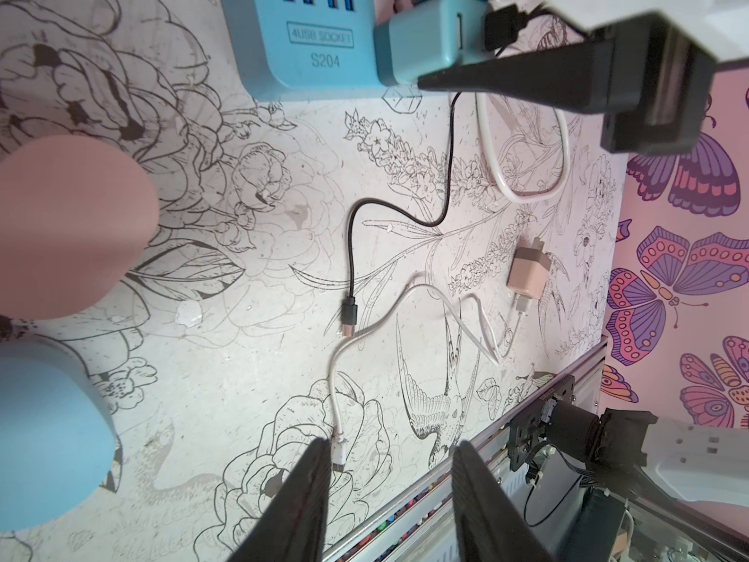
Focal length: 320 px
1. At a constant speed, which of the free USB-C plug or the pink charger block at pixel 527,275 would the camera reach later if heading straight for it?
the pink charger block
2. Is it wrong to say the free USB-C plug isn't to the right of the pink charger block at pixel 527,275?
no
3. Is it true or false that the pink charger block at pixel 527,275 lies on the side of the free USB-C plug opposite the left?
true
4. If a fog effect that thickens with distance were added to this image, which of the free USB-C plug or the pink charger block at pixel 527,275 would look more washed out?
the pink charger block
